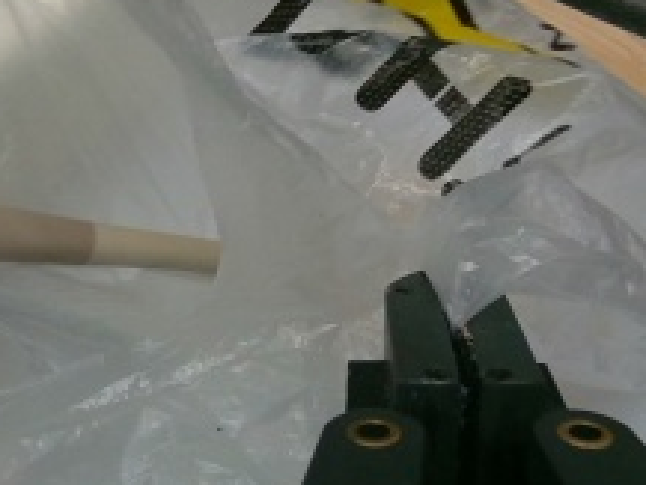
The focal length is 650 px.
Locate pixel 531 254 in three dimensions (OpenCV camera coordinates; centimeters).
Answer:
(4.0, 0.2, 12.1)

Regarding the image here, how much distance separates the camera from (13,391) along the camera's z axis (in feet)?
1.002

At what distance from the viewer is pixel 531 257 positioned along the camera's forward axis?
0.397 feet

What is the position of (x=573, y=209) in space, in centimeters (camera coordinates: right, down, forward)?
(4.9, -0.6, 12.2)

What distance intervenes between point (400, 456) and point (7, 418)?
27.8cm

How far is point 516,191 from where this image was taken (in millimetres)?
122

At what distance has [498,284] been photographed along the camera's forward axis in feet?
0.384

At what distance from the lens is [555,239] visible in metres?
0.122

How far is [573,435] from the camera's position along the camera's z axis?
6.7 cm

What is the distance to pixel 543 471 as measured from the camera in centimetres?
6.4

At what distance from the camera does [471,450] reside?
0.254ft

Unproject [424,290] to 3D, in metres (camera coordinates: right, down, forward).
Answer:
(0.018, 0.008, 0.113)

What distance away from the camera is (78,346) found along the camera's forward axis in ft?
1.002
